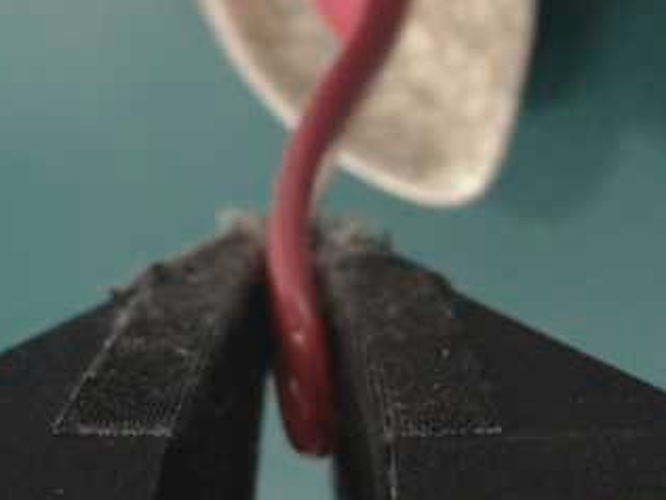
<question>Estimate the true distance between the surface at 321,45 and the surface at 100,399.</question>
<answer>I get 18.1 cm.</answer>
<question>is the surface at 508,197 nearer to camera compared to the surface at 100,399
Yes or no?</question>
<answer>No</answer>
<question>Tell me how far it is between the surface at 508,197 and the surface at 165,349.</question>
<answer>About 17.2 cm, straight-line.</answer>
